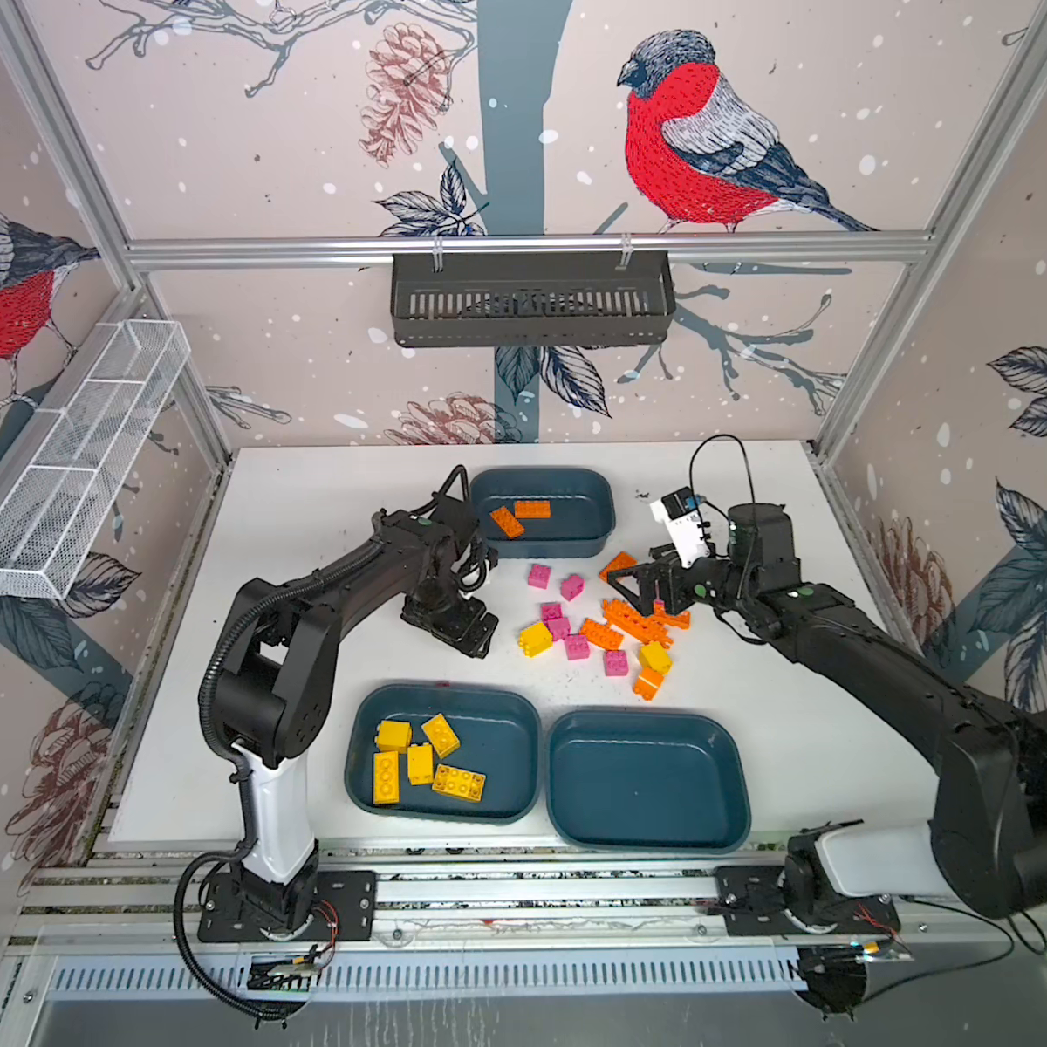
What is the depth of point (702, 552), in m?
0.79
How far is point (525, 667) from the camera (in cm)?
95.5
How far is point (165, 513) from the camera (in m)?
1.17
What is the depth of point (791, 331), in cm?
111.0
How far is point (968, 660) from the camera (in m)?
0.91
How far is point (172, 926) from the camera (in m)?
0.69
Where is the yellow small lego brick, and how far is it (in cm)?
(656, 657), 94.2 cm
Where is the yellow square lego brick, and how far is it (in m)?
(537, 640), 0.958 m
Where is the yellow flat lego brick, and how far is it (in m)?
(437, 730), 0.874 m
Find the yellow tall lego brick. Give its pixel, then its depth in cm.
(420, 756), 83.9 cm
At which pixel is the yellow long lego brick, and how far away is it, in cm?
(386, 765), 84.9 cm
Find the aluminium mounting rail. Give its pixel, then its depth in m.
(451, 896), 0.761 m
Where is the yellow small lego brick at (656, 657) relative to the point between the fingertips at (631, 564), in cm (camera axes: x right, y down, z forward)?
5.4, 14.4, 7.2
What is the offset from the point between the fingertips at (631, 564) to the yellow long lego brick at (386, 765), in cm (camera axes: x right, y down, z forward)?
-33.3, 26.7, -2.0
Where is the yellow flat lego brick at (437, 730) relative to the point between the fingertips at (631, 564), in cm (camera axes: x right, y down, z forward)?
-26.6, 22.9, 0.5
